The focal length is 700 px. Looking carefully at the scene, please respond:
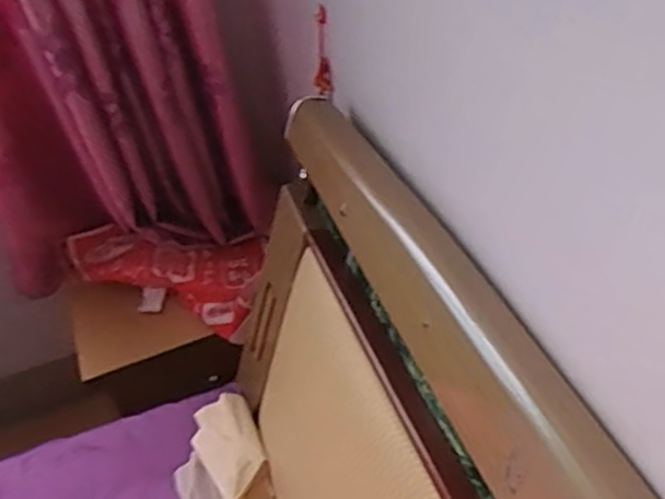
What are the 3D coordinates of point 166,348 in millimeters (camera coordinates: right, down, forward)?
(-310, 185, 1425)

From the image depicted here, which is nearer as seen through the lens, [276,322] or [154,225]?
[276,322]

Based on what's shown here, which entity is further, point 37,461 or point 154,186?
point 154,186

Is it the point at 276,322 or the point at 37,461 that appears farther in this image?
the point at 37,461

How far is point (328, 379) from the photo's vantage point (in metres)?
0.89

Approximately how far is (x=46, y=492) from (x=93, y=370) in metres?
0.29

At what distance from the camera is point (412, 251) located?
0.68 meters

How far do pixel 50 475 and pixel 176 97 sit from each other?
2.063 ft

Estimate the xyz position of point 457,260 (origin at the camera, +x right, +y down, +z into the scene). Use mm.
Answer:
(126, 11, 695)

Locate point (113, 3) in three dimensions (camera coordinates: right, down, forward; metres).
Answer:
(-0.327, -0.373, 1.086)

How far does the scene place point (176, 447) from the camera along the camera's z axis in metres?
1.13

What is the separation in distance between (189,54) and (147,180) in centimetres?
26.4

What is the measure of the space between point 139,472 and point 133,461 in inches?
1.10

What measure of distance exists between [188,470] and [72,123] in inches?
22.38

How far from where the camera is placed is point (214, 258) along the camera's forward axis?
4.718 ft

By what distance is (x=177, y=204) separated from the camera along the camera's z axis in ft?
4.73

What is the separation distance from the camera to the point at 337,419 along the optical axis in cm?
88.0

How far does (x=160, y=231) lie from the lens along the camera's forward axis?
1394mm

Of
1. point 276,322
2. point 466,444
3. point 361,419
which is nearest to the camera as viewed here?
point 466,444

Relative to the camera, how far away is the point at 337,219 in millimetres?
852

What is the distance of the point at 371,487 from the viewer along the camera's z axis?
799mm

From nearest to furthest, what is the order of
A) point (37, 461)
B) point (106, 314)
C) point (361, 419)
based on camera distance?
point (361, 419), point (37, 461), point (106, 314)

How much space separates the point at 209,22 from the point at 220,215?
416 mm
